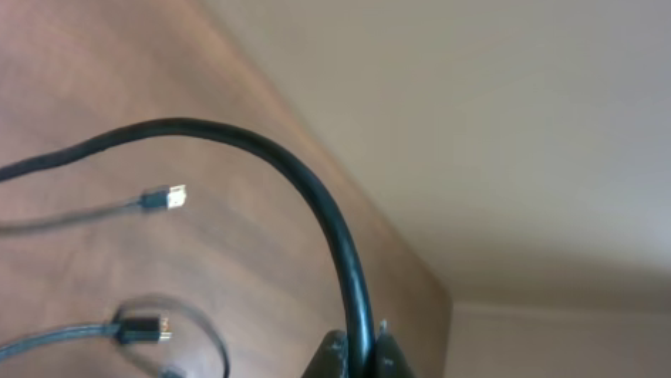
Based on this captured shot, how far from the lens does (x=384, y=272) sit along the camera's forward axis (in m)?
0.878

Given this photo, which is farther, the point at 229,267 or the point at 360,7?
the point at 229,267

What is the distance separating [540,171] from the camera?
66.3cm

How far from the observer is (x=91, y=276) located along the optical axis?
421 millimetres

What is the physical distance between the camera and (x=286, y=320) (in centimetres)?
63.4

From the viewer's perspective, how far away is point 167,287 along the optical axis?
48.4 cm

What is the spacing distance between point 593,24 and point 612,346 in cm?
80.8

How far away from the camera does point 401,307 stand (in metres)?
0.929

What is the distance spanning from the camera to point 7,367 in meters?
0.362

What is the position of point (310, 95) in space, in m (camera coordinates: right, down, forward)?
(-0.033, -0.127, 0.635)

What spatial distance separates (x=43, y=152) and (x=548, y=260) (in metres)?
0.854

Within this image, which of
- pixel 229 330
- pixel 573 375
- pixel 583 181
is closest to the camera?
pixel 229 330

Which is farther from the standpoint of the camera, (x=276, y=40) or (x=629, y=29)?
(x=276, y=40)

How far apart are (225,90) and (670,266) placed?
0.839m

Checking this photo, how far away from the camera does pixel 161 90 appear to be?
19.65 inches

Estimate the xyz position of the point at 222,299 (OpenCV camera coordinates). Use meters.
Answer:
(-0.131, 0.129, 0.544)

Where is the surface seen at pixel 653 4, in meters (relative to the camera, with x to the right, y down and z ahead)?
(0.298, -0.173, 0.411)

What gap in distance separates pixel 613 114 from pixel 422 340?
2.126 feet

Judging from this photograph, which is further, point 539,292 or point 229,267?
point 539,292

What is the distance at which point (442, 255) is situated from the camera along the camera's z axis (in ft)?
3.234

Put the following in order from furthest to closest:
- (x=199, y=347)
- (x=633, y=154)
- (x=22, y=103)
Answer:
(x=633, y=154), (x=199, y=347), (x=22, y=103)

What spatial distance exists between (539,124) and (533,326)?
0.676 m

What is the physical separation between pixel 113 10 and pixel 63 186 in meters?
0.181
